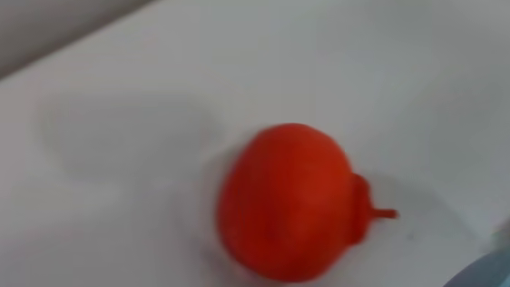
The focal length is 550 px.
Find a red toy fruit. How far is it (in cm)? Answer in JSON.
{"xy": [295, 206], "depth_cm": 26.6}
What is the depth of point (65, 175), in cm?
31.9
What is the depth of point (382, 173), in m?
0.341
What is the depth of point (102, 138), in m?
0.329
